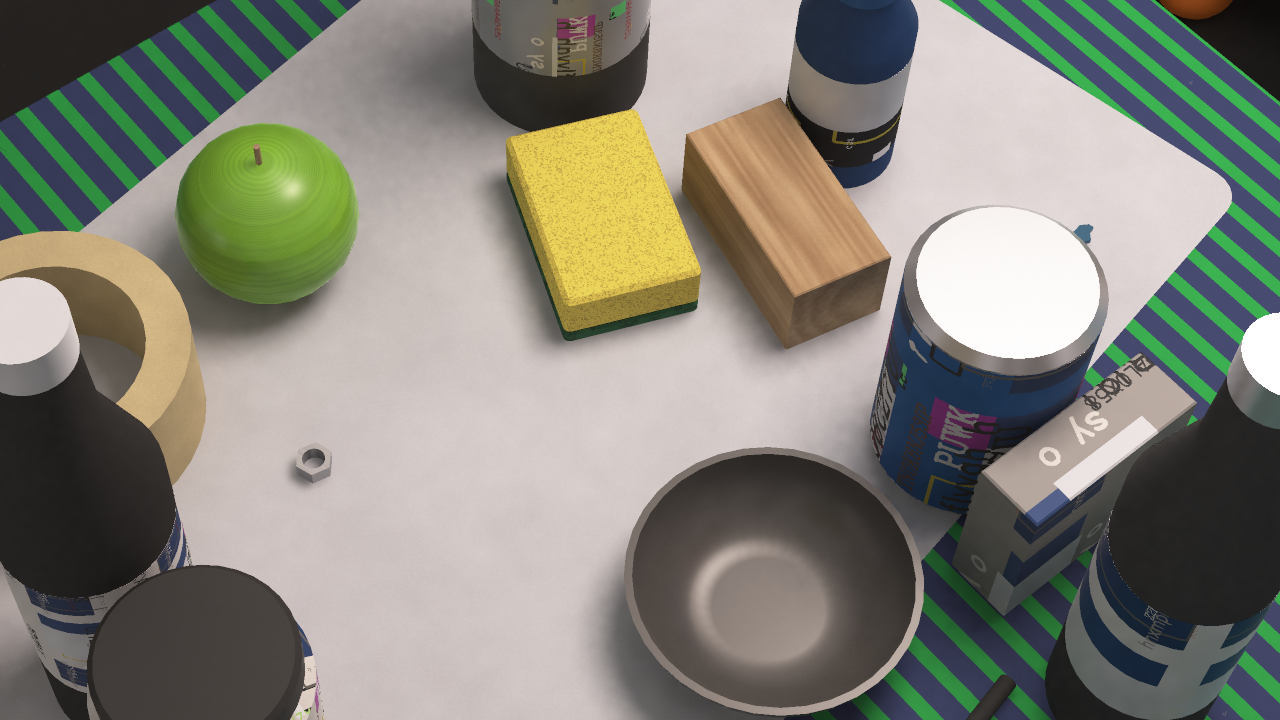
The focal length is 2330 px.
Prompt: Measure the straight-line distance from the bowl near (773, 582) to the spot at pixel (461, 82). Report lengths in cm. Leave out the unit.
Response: 27.6

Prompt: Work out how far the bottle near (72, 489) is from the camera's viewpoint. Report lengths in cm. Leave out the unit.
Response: 71.2

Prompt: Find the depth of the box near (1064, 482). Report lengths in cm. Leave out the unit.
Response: 83.5

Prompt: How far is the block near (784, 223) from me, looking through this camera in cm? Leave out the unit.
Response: 93.3

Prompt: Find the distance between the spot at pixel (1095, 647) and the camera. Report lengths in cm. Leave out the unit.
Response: 80.7

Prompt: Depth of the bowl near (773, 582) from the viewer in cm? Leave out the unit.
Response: 88.5

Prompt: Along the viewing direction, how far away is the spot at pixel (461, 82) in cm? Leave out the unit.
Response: 101.6

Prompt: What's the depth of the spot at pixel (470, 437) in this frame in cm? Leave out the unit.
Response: 92.0

